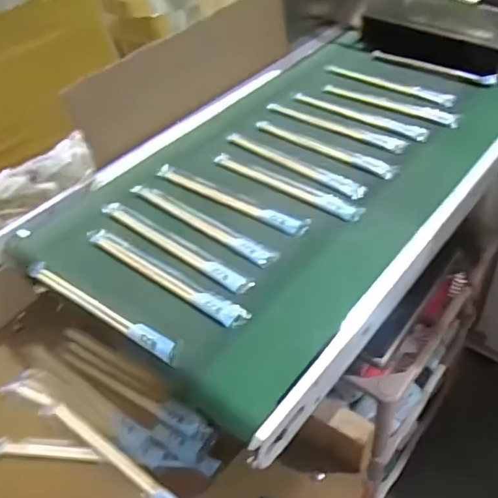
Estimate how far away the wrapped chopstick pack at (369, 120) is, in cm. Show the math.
Endpoints: (296, 93), (428, 138)
Actual size ≈ 20.5 cm
Size in the image = sqrt((428 - 296)^2 + (138 - 93)^2) = 139 px
Focal length ≈ 500 px
Depth = focal length * actual size / size in the image = 500 * 20.5 / 139 = 73.7 cm
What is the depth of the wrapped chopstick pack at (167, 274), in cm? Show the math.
Endpoints: (88, 235), (244, 322)
Actual size ≈ 19.0 cm
Size in the image = sqrt((244 - 88)^2 + (322 - 235)^2) = 179 px
Depth = focal length * actual size / size in the image = 500 * 19.0 / 179 = 53.1 cm
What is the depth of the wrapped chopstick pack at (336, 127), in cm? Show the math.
Endpoints: (266, 107), (405, 149)
Actual size ≈ 20.8 cm
Size in the image = sqrt((405 - 266)^2 + (149 - 107)^2) = 145 px
Depth = focal length * actual size / size in the image = 500 * 20.8 / 145 = 71.7 cm
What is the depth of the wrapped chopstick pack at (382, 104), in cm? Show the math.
Endpoints: (326, 85), (458, 123)
Actual size ≈ 20.5 cm
Size in the image = sqrt((458 - 326)^2 + (123 - 85)^2) = 137 px
Depth = focal length * actual size / size in the image = 500 * 20.5 / 137 = 74.8 cm
